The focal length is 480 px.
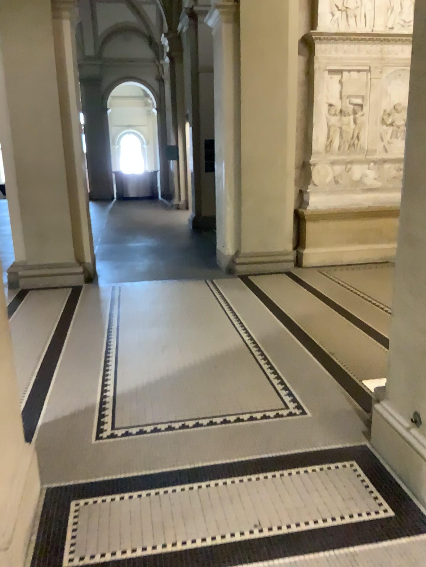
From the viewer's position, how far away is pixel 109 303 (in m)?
4.97

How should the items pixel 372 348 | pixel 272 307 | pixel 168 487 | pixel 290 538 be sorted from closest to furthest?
1. pixel 290 538
2. pixel 168 487
3. pixel 372 348
4. pixel 272 307

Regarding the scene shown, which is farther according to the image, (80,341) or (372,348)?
(80,341)

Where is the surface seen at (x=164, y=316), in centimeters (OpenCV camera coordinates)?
(-45, 37, 451)

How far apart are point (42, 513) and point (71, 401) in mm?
1006

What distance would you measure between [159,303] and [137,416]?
7.03ft

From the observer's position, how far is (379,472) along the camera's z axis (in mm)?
2277

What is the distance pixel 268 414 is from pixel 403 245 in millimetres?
1296

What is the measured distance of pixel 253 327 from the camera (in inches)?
165

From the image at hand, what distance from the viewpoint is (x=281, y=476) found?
226cm

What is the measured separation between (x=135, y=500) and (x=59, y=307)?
3158 mm

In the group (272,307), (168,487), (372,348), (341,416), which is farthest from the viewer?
(272,307)

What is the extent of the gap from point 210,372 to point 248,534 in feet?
4.92

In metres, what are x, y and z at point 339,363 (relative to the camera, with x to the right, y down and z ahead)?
(0.92, 0.63, 3.46)

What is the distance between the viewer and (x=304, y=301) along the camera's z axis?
488 cm

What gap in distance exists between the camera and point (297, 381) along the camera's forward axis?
320cm

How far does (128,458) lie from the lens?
2.42 meters

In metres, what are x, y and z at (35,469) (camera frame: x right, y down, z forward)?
(-0.78, 0.85, 2.11)

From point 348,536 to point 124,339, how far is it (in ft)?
8.25

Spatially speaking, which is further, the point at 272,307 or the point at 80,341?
the point at 272,307

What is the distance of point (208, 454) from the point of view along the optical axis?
2.45m

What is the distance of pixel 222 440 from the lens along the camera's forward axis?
2.56m

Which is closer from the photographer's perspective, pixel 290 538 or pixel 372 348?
pixel 290 538
